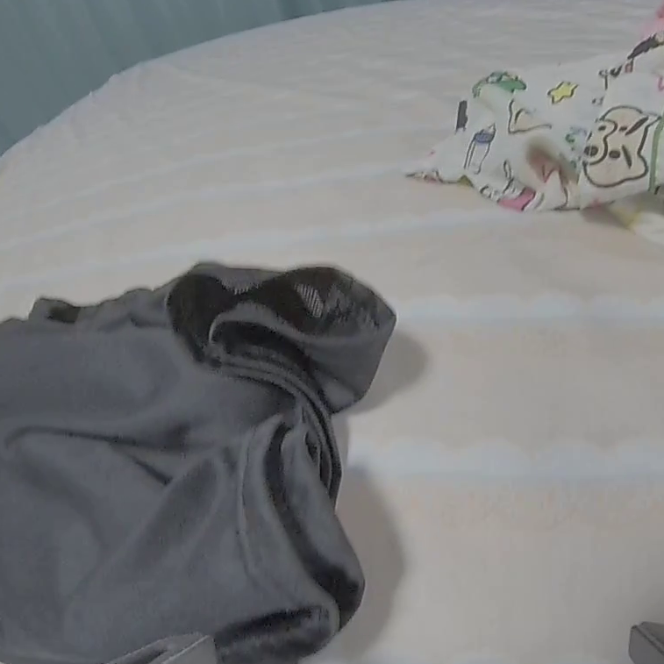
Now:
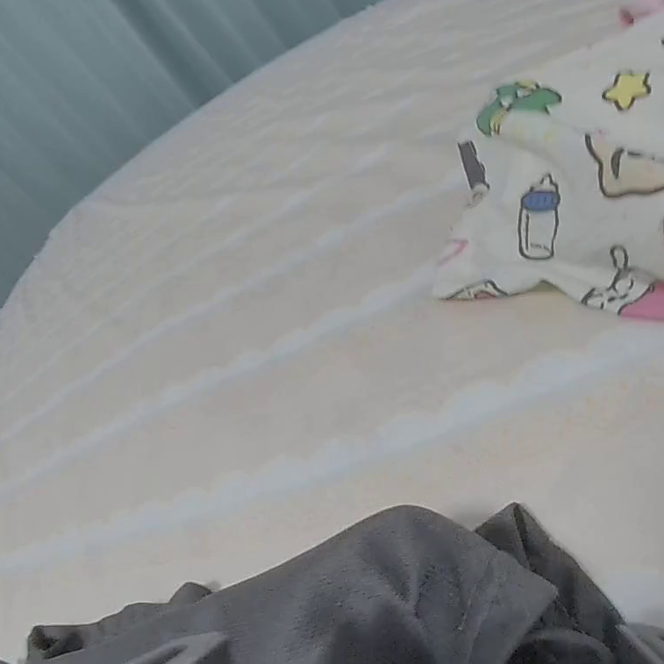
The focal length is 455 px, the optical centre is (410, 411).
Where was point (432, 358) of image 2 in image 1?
[386, 200]
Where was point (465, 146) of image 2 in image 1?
[462, 102]
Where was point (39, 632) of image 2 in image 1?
[41, 300]
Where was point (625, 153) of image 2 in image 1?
[524, 112]
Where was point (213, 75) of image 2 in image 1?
[309, 0]
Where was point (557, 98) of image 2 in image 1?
[523, 87]
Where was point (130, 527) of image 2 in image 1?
[147, 255]
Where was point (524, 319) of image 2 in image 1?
[446, 194]
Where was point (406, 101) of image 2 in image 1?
[447, 71]
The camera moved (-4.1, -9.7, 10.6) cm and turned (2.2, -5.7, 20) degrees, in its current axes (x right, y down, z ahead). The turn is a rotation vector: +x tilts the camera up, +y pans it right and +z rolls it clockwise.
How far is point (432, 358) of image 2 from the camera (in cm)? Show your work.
In image 1: (386, 200)
Lens distortion: too large to triangulate
Depth ≈ 18.2 cm
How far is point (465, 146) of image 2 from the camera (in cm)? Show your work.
In image 1: (462, 102)
Lens distortion: too large to triangulate
Depth ≈ 22.6 cm
